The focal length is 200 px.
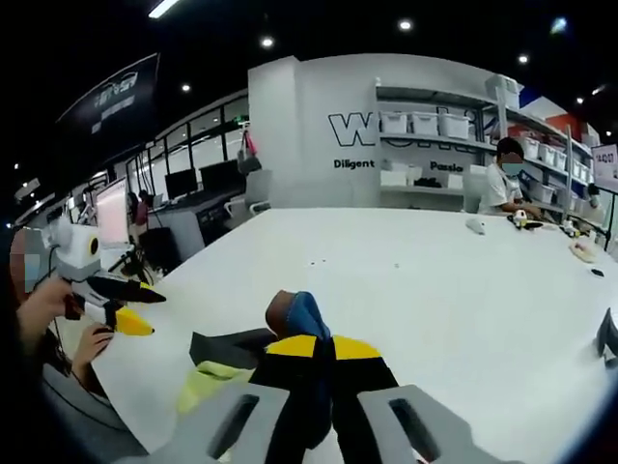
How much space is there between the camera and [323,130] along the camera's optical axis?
243.2 centimetres

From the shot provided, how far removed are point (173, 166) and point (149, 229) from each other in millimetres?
2505

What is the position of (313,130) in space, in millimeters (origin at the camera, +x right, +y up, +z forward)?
(-101, 1492, 2449)

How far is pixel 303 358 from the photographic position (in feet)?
0.256

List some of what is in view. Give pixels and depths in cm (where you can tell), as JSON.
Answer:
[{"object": "seated person", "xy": [502, 184]}, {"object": "garment", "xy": [291, 329], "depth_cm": 12.5}, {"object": "shelving", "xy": [435, 145], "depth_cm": 216.7}]

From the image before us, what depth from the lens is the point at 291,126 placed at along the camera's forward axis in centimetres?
228.0

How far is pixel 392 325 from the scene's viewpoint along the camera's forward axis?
1.102 feet

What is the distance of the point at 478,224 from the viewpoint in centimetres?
65.6

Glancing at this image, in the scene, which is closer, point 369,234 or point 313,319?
point 313,319

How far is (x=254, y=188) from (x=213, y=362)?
2281 millimetres

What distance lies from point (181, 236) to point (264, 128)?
1.738 metres

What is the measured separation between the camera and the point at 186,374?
0.237 m

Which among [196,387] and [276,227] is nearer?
[196,387]

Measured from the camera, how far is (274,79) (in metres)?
2.025

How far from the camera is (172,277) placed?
53.4cm

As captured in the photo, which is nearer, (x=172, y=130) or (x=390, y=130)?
(x=390, y=130)

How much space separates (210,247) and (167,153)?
476.4 cm

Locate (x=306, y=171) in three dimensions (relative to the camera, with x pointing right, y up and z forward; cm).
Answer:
(-19.5, 96.2, 266.2)
